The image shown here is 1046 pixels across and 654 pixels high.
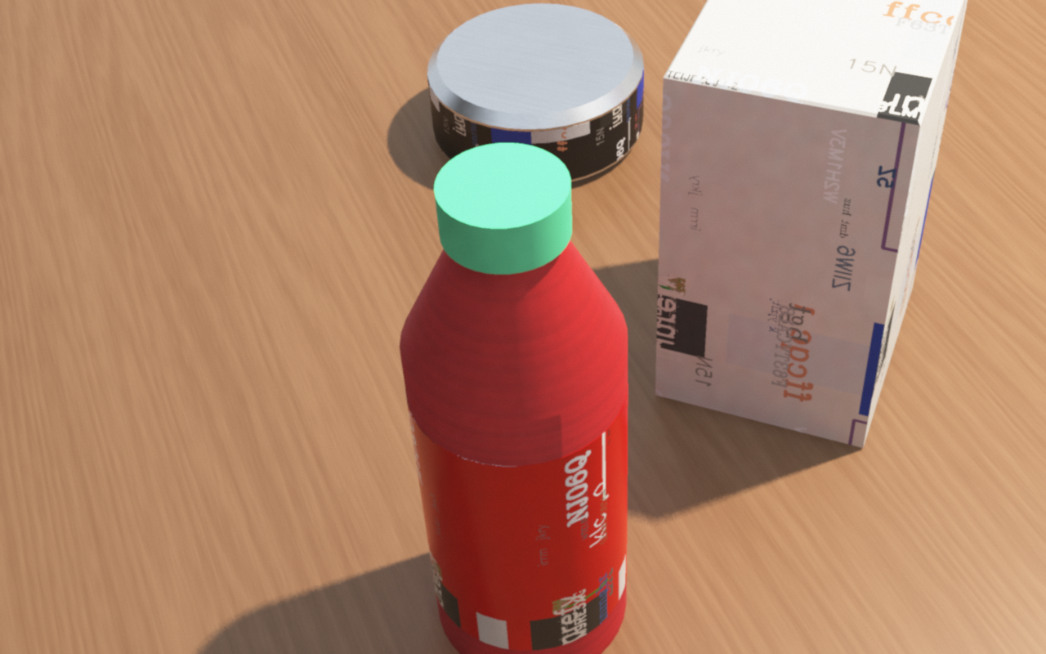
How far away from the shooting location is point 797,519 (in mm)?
439

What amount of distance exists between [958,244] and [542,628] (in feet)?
0.773

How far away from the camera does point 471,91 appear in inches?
21.59

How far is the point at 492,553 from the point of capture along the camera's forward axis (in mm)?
363

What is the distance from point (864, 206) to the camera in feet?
1.291

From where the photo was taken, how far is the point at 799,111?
38.1 centimetres

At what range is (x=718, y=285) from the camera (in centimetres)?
43.4

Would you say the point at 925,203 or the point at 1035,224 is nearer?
the point at 925,203

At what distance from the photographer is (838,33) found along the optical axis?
401mm

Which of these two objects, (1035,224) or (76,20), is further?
(76,20)

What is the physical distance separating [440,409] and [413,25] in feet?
1.154

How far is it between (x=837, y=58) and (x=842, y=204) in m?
0.040

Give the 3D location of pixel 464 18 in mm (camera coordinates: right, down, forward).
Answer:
(-26, -139, 651)

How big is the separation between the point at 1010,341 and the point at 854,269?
108 millimetres

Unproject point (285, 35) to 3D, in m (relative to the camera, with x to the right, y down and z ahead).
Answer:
(-0.107, -0.131, 0.647)

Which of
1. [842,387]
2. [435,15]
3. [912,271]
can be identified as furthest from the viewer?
[435,15]

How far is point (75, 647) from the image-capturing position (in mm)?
417
